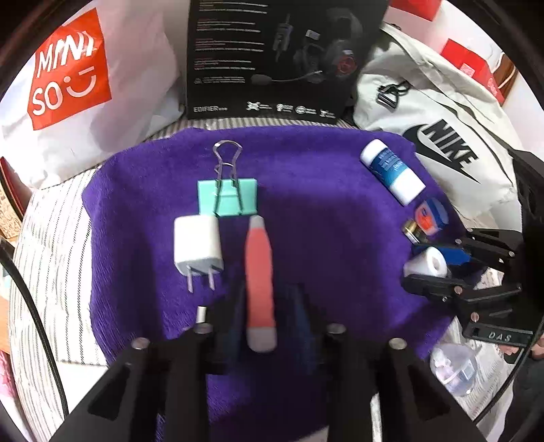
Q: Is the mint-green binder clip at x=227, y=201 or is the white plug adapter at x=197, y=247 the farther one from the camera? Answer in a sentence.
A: The mint-green binder clip is the more distant one.
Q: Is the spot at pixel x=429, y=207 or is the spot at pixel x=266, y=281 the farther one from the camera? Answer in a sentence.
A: The spot at pixel x=429, y=207 is the more distant one.
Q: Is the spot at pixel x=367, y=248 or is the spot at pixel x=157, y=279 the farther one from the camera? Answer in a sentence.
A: The spot at pixel x=367, y=248 is the more distant one.
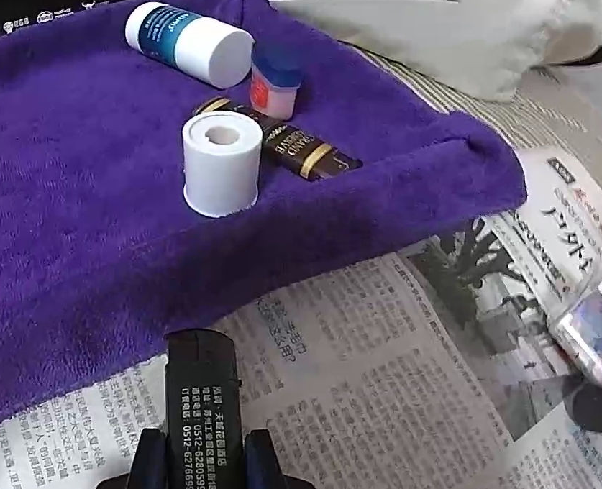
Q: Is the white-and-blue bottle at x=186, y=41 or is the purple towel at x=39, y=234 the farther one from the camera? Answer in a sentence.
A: The white-and-blue bottle is the more distant one.
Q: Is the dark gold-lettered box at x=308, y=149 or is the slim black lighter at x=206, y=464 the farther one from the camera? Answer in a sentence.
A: The dark gold-lettered box is the more distant one.
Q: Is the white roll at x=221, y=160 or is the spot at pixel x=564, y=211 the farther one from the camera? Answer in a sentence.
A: The spot at pixel x=564, y=211 is the more distant one.
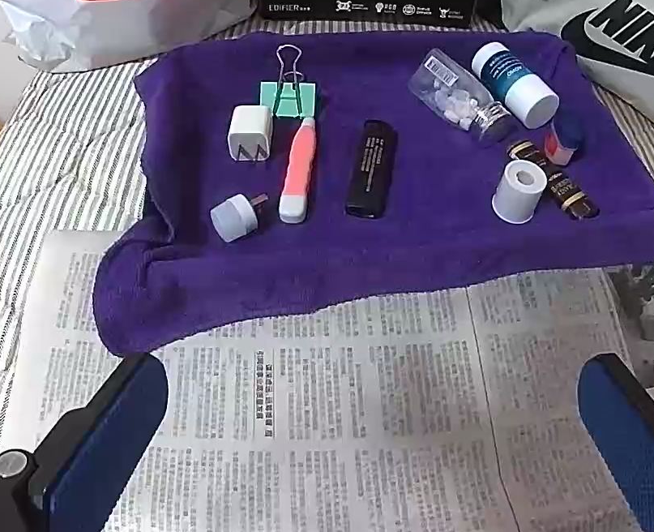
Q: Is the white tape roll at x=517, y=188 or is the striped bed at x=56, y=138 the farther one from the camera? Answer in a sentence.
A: The striped bed is the more distant one.
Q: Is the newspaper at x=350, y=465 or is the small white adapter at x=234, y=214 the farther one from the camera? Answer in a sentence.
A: The small white adapter is the more distant one.
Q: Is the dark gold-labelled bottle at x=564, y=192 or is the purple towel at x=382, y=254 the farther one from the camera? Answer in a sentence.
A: The dark gold-labelled bottle is the more distant one.
